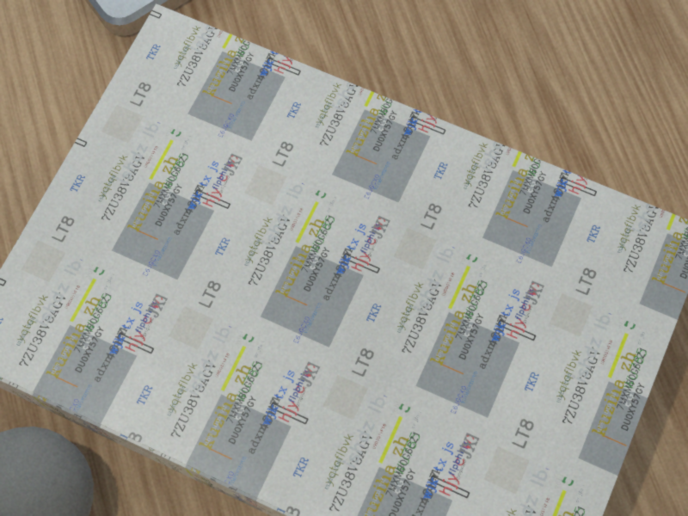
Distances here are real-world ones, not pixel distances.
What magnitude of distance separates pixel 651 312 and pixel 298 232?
0.395 ft

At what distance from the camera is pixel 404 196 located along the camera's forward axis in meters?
0.40

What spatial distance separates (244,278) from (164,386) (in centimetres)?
4.5

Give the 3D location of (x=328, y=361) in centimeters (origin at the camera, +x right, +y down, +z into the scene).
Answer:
(-0.5, 3.4, 38.2)

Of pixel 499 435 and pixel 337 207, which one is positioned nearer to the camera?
pixel 499 435

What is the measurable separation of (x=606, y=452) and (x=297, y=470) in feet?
0.32

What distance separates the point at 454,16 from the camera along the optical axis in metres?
0.46

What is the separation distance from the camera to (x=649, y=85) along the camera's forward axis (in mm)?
446

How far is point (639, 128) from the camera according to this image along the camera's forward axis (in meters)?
0.44

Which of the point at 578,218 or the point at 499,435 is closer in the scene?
the point at 499,435

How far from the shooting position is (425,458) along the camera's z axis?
371 mm

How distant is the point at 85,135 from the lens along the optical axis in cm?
41.0

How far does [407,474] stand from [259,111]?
13.7 centimetres

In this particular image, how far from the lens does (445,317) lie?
1.267ft

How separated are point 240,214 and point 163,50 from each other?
0.07 metres

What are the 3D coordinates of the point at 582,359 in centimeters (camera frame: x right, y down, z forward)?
(7.8, 3.3, 38.1)

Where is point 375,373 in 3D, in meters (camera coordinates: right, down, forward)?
(0.010, 0.038, 0.380)

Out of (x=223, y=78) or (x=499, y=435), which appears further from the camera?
(x=223, y=78)

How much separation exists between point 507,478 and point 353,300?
3.01 inches

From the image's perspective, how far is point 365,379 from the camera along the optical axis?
1.246 ft

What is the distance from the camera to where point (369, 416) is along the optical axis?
376mm
